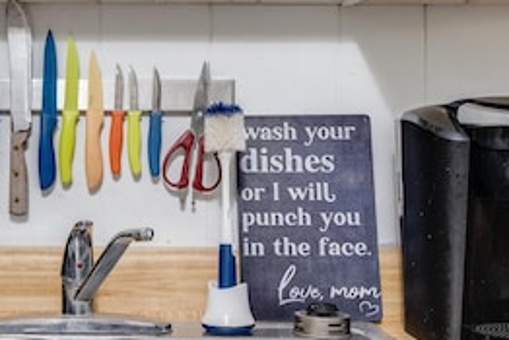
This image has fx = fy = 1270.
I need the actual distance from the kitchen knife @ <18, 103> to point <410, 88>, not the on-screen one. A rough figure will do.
2 feet
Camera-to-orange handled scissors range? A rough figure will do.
6 feet
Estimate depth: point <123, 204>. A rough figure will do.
6 feet
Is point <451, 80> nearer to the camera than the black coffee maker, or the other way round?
The black coffee maker
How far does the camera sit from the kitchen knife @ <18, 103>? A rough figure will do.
6 feet
